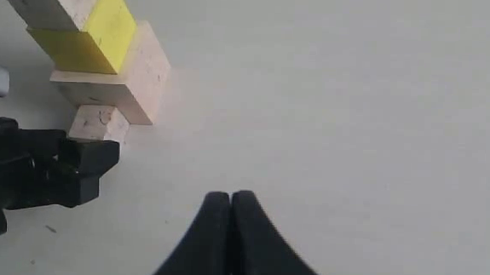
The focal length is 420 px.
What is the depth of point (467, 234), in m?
0.334
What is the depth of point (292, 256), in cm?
8.3
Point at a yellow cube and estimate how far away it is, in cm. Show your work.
Location: (96, 49)
Opposite edges: (54, 62), (130, 14)
Apparent size = sqrt((130 - 54)^2 + (62 - 14)^2) = 90 px
Physical size: about 8.2 cm
Depth = focal length * physical size / apparent size = 420 * 8.2 / 90 = 38.3 cm
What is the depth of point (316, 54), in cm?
45.3
